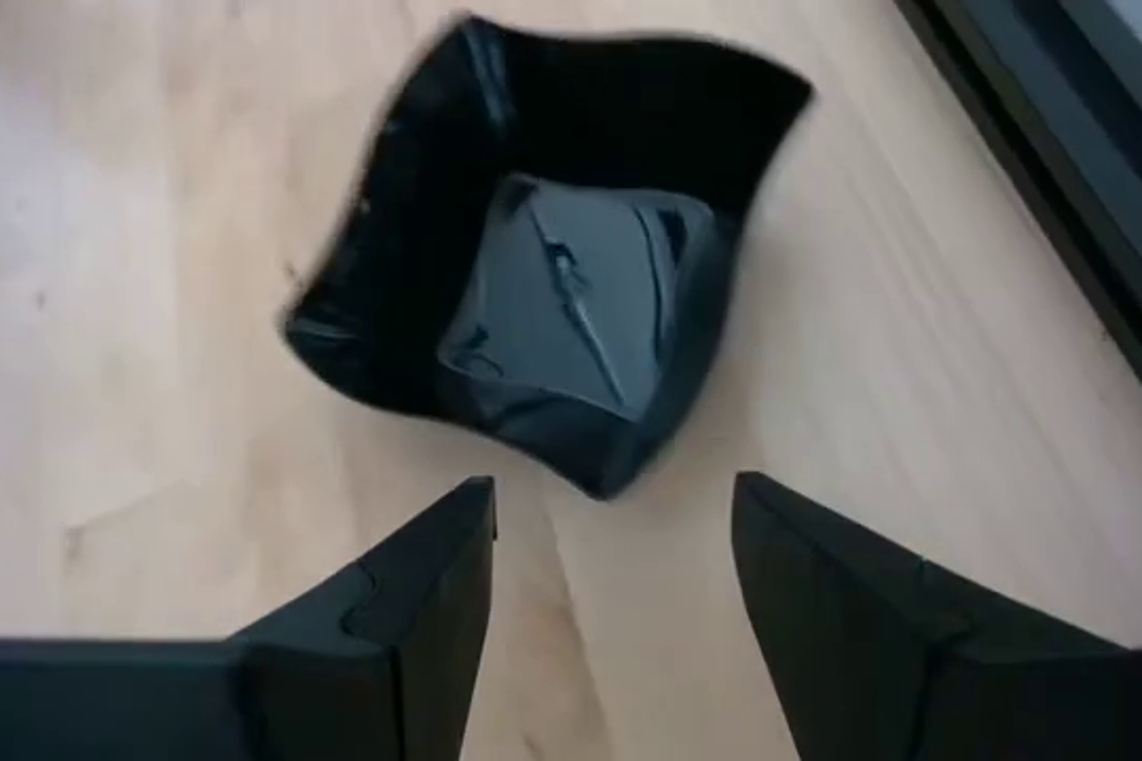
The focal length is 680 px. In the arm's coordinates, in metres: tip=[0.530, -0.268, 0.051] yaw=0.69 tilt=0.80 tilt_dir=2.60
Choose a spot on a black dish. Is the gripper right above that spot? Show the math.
Black dish: at (544, 250)
Where the gripper would land: (645, 533)
Error right in the image ≈ -0.016 m
Error up in the image ≈ 0.060 m
Image right, in the arm's axes = (cos(yaw), sin(yaw)) = (cos(0.69), sin(0.69)) = (0.771, 0.637)
Image up, in the arm's axes = (-sin(yaw), cos(yaw)) = (-0.637, 0.771)
Move = error right × image right + error up × image up = -0.016 × (0.771, 0.637) + 0.060 × (-0.637, 0.771) = (-0.051, 0.036) m
New position = tip + move = (0.530, -0.268) + (-0.051, 0.036) = (0.479, -0.232) m
Distance to move = √((-0.051)² + 0.036²) = 0.062 m
Lined up (within 0.02 m)? 0.062 ≥ 0.02, so no
